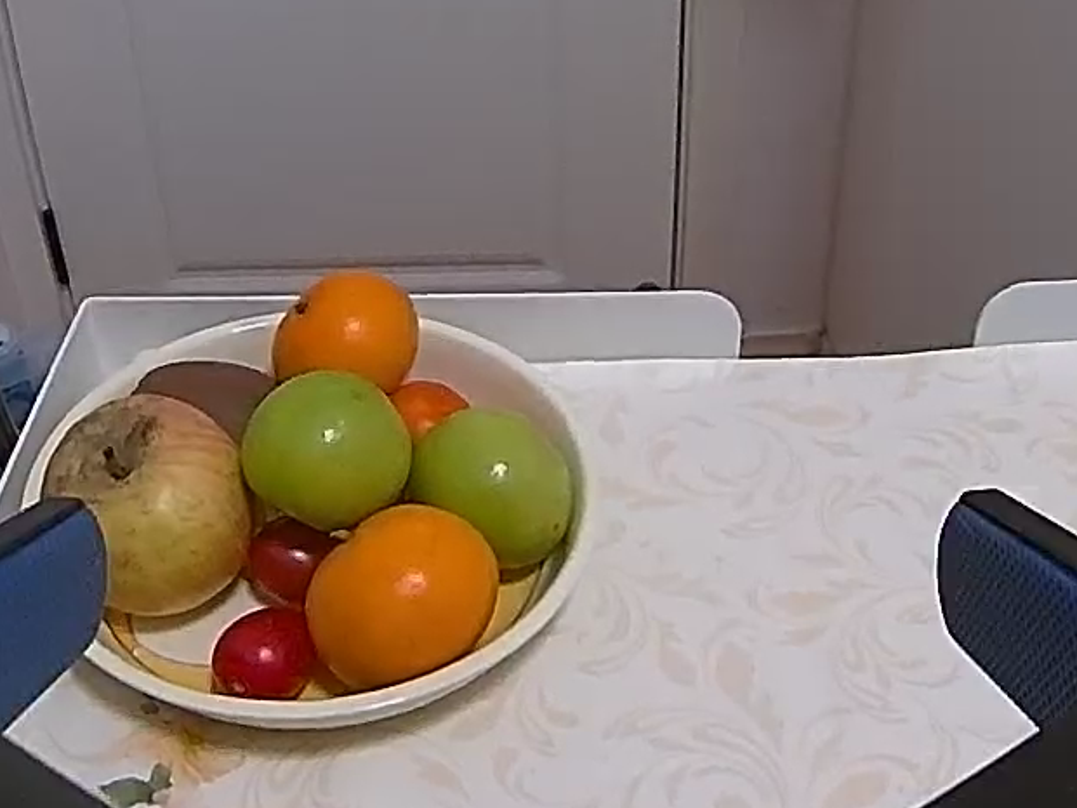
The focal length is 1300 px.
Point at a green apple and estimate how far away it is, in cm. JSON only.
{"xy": [322, 447], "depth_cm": 39.3}
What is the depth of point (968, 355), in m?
0.54
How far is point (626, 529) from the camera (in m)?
0.47
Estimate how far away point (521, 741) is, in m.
0.38
